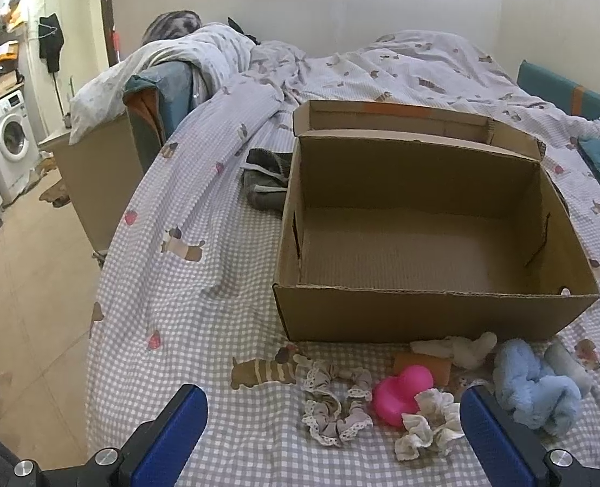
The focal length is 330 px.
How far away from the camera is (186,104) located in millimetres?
640

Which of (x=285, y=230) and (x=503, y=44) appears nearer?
(x=285, y=230)

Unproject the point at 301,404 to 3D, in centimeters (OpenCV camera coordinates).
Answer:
(-0.1, 12.1, 23.2)

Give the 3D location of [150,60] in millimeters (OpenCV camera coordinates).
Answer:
(-348, -429, 632)

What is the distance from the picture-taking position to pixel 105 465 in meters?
0.06

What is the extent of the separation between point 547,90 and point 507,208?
51.46 inches

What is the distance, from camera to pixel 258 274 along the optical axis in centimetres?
37.0

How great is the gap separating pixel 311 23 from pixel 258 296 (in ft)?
5.26

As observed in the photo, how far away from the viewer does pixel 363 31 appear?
4.776 ft

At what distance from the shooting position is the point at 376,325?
0.26 meters

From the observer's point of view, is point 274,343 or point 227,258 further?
point 227,258

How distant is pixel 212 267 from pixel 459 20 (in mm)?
1882

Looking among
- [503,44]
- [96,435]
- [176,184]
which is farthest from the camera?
[503,44]

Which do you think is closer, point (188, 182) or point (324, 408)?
point (324, 408)

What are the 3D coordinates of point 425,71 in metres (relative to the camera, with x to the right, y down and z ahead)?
(0.459, -0.687, 1.108)

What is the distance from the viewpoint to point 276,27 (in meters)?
1.43

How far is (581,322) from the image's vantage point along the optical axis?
0.27 m

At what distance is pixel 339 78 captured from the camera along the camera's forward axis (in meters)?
1.10

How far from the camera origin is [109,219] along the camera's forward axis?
0.89 meters

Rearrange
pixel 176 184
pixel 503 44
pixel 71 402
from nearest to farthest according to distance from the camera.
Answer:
1. pixel 176 184
2. pixel 71 402
3. pixel 503 44

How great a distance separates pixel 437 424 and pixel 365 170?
26.9 centimetres

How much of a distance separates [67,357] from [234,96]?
3.038 ft

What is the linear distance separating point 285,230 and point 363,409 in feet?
0.49
